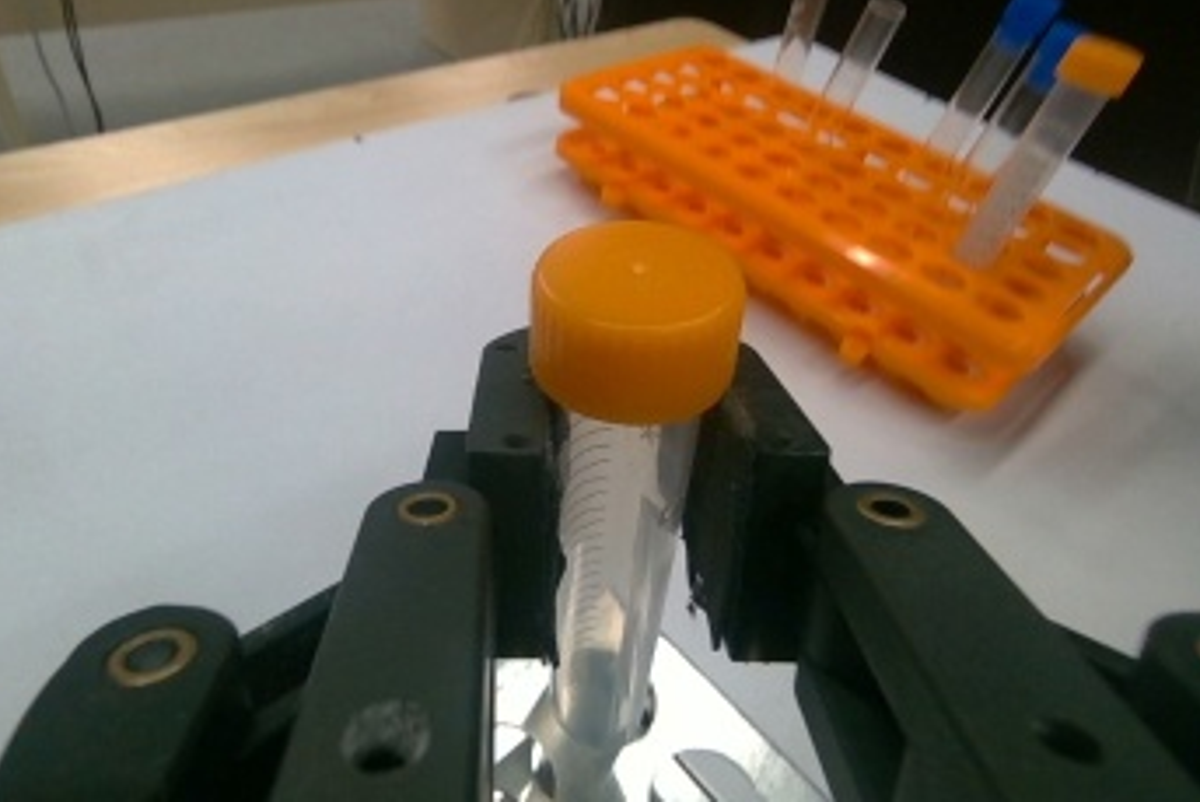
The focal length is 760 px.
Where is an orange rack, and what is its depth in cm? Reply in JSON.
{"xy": [711, 148], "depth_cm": 35.0}
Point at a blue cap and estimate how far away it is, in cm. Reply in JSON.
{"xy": [1033, 8], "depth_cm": 28.1}
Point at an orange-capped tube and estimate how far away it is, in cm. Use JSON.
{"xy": [652, 351], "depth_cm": 7.8}
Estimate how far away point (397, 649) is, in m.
0.056
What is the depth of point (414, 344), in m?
0.298
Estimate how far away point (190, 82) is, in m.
1.870
